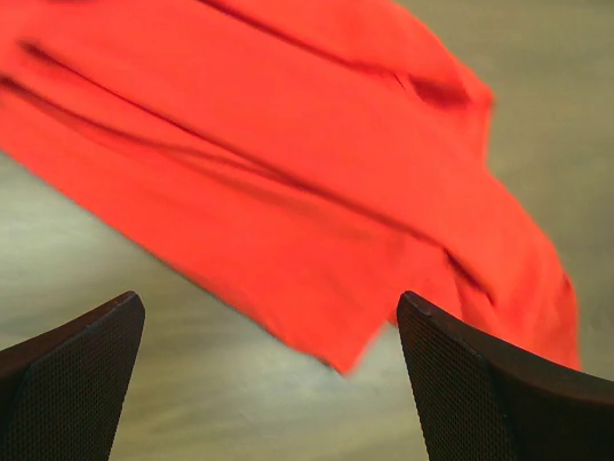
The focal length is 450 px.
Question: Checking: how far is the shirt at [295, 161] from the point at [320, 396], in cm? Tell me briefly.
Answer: Between the shirt at [295, 161] and the point at [320, 396], the distance is 14.3 centimeters.

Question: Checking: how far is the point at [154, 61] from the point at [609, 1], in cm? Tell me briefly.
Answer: Between the point at [154, 61] and the point at [609, 1], the distance is 37.7 centimeters.

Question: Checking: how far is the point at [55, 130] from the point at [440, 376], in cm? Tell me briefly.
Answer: Between the point at [55, 130] and the point at [440, 376], the distance is 21.6 centimeters.

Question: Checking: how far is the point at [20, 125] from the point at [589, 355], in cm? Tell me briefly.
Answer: Between the point at [20, 125] and the point at [589, 355], the distance is 42.2 centimeters.

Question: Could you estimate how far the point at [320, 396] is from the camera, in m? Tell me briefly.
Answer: From the lens, the point at [320, 396] is about 0.274 meters away.

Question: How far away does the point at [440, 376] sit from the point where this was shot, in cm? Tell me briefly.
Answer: The point at [440, 376] lies at roughly 10.9 centimeters from the camera.

